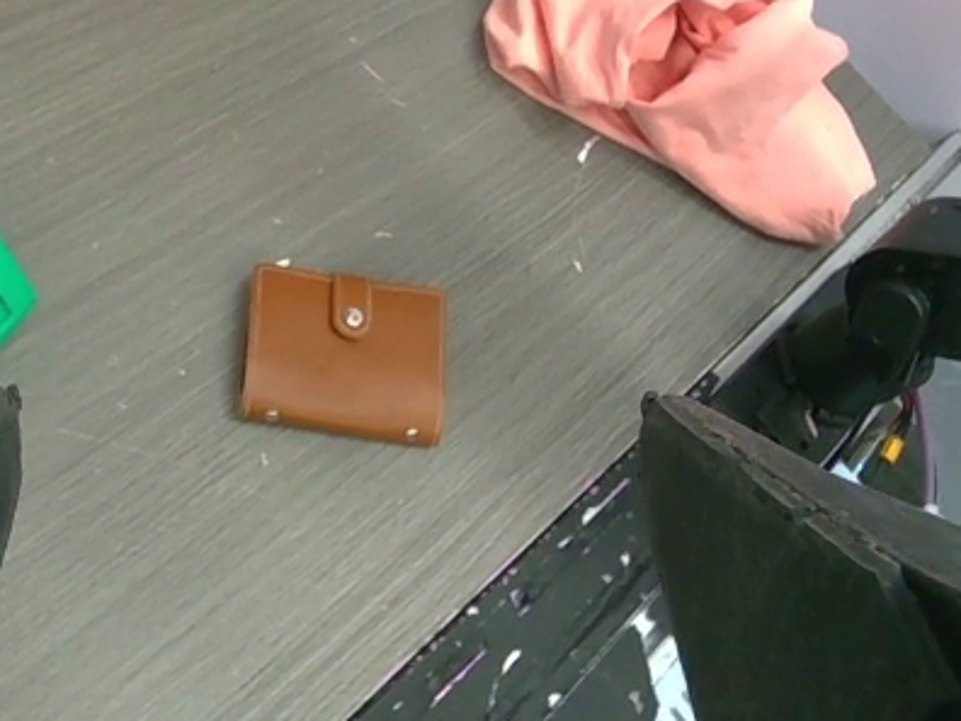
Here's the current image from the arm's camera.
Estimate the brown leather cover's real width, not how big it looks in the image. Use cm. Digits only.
10.0
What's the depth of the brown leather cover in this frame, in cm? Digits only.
52.8
